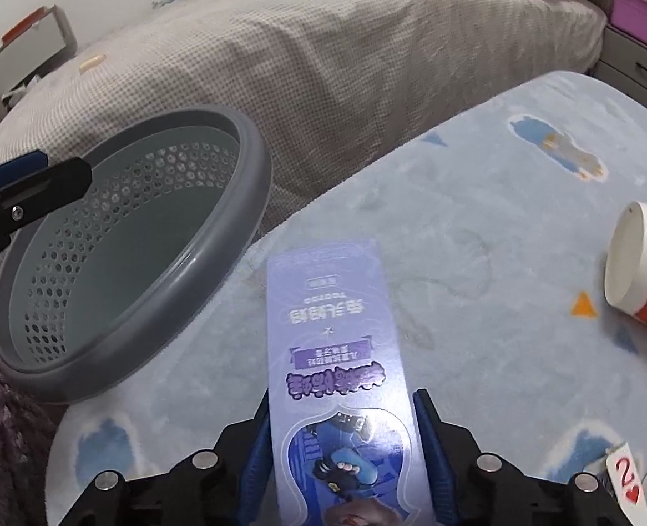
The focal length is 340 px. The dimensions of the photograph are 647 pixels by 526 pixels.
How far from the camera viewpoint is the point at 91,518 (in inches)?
1.85

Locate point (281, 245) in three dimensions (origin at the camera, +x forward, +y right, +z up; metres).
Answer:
(0.175, -0.022, 0.009)

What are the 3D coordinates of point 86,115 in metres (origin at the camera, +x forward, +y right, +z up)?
(0.285, -0.263, 0.174)

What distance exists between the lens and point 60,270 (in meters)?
0.278

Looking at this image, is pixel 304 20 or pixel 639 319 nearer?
pixel 639 319

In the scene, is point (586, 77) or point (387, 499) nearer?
point (387, 499)

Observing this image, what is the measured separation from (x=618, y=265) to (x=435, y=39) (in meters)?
0.525

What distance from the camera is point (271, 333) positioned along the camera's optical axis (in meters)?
0.110

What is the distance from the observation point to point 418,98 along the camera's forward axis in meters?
0.536

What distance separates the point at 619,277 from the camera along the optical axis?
11.4 cm

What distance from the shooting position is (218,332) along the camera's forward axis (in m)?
0.150

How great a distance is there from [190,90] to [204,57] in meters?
0.043

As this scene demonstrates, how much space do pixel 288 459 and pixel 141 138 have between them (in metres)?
0.327

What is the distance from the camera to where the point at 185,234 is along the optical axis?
1.258 ft

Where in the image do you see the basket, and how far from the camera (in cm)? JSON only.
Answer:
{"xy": [242, 206], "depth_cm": 17.5}

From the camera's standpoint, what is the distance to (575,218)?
16.2cm

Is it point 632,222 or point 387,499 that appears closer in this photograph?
point 387,499

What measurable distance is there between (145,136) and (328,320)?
296 mm

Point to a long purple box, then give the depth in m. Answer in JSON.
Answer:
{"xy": [339, 339], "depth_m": 0.106}
